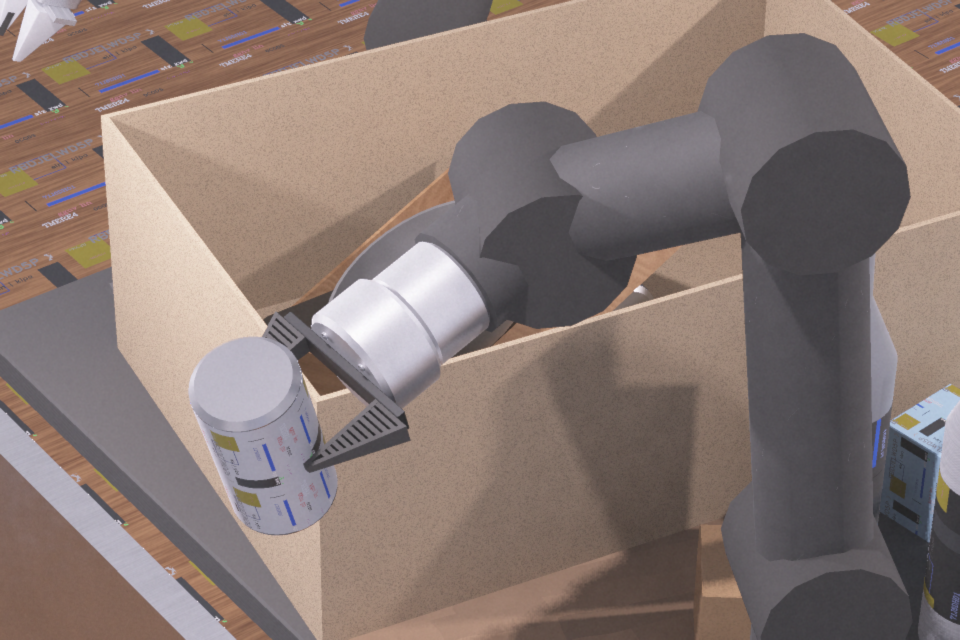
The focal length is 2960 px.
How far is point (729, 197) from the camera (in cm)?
168.1
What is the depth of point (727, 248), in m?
2.51
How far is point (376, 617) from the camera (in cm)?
210.7
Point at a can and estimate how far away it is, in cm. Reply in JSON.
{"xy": [262, 434], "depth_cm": 168.5}
